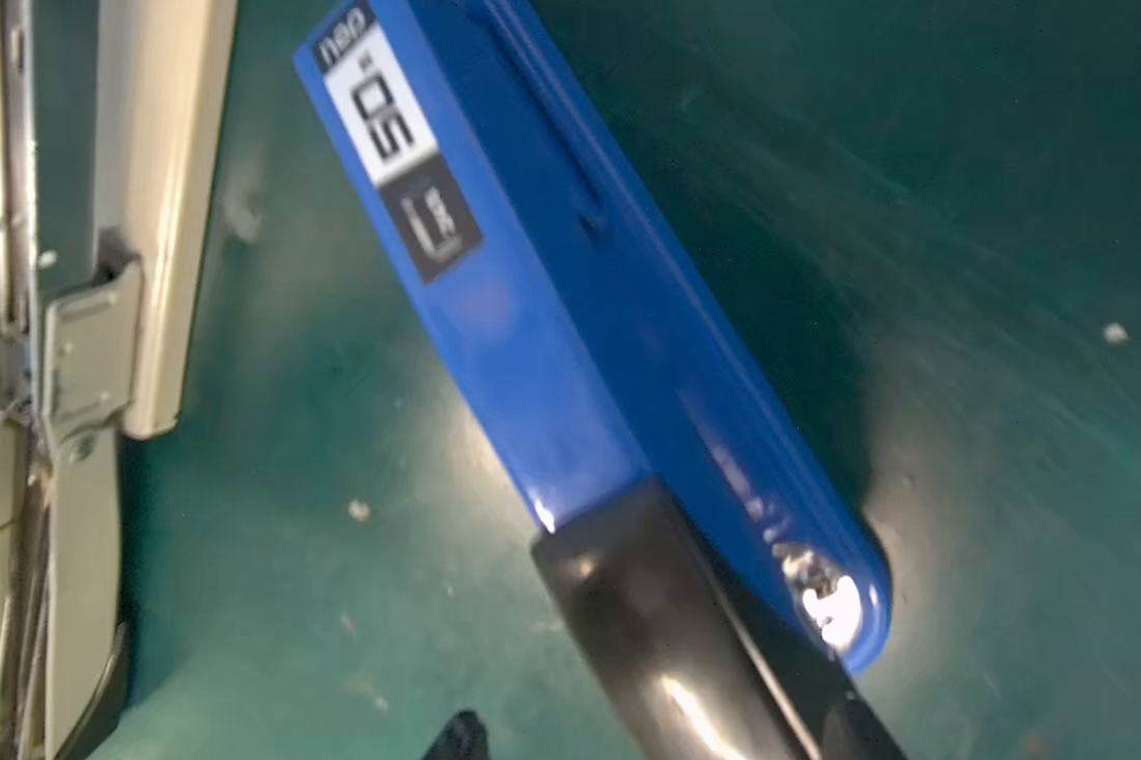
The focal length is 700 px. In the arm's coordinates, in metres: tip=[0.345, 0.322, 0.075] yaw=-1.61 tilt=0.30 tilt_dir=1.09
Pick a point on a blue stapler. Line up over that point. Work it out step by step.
Blue stapler: at (568, 291)
Where the gripper would land: (646, 715)
Offset right in the picture: about -0.016 m
Offset up in the picture: about 0.052 m
Picture right, in the arm's axes = (cos(yaw), sin(yaw)) = (cos(-1.61), sin(-1.61)) = (-0.039, -0.999)
Picture up, in the arm's axes = (-sin(yaw), cos(yaw)) = (0.999, -0.039)
Move = offset right * picture right + offset up * picture up = -0.016 * (-0.039, -0.999) + 0.052 * (0.999, -0.039) = (0.053, 0.014) m
Target = tip + move = (0.345, 0.322) + (0.053, 0.014) = (0.398, 0.336) m
Length of the move = sqrt(0.053^2 + 0.014^2) = 0.055 m
Lined up before the move (within 0.02 m)? 0.055 >= 0.02, so no
